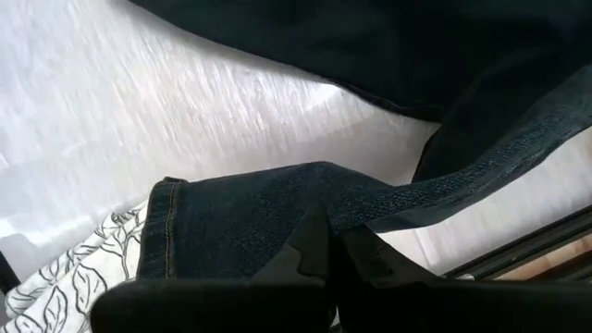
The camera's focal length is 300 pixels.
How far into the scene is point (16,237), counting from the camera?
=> 30.6 centimetres
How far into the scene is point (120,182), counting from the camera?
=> 31.0 centimetres
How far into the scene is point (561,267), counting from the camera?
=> 34.6 centimetres
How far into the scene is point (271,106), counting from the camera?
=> 31.2 centimetres
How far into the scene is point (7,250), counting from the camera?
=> 30.6 centimetres
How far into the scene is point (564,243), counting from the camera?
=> 34.3 centimetres
